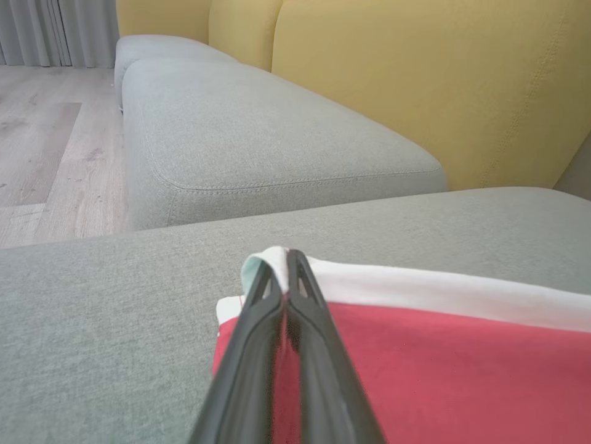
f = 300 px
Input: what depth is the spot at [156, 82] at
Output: About 76.2 cm from the camera.
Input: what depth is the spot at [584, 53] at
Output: About 50.3 cm from the camera.
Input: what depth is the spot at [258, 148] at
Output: About 45.6 cm from the camera.
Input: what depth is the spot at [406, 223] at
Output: About 28.2 cm from the camera.
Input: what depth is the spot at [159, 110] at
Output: About 57.7 cm from the camera.
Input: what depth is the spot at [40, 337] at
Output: About 13.4 cm from the camera.
